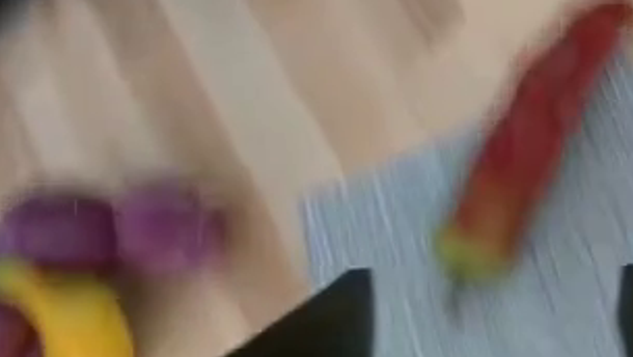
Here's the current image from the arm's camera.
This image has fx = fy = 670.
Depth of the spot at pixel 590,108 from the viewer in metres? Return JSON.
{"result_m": 0.254}
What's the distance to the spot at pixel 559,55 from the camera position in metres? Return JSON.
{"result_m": 0.243}
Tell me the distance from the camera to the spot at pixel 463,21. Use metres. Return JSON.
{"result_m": 0.292}
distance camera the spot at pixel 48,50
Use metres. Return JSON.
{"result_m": 0.439}
